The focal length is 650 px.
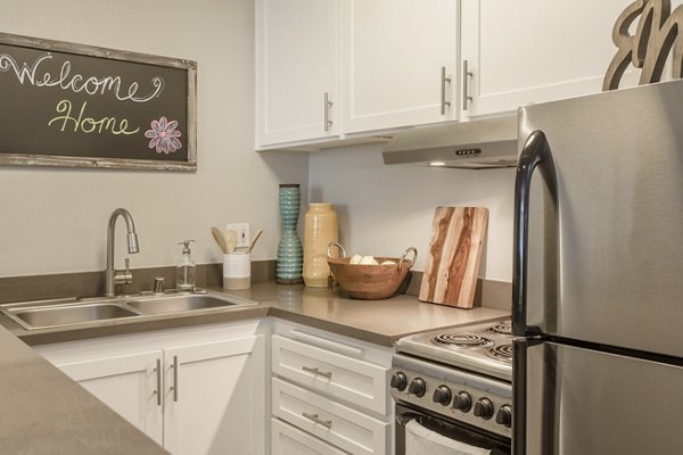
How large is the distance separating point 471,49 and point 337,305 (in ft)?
3.33

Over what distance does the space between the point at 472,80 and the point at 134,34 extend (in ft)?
4.80

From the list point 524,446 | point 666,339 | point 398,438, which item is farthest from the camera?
point 398,438

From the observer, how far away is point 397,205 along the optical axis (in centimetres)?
269

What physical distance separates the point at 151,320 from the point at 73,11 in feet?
4.14

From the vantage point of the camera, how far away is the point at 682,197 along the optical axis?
1.02 m

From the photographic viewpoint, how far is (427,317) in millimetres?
2109

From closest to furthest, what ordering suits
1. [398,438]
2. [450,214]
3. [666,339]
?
[666,339]
[398,438]
[450,214]

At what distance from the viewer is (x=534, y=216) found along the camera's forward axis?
124 cm

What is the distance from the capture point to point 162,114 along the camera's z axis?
106 inches

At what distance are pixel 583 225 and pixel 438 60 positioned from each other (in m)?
1.00

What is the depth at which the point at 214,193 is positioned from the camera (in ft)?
9.40

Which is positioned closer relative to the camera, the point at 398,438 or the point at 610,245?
the point at 610,245

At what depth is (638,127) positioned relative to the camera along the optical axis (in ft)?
3.54

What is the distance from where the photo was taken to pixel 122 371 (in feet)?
6.73

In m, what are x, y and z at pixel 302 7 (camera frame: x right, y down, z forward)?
(-0.16, -0.89, 2.61)

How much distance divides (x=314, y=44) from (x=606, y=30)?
49.1 inches

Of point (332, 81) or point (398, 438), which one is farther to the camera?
point (332, 81)

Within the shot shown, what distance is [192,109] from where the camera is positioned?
2762 millimetres

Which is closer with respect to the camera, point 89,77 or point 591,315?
point 591,315

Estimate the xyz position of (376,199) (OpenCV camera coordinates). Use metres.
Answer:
(0.15, -0.12, 2.79)

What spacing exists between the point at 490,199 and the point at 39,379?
1649 mm

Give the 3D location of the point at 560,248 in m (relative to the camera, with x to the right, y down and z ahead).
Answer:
(0.41, 0.04, 1.19)
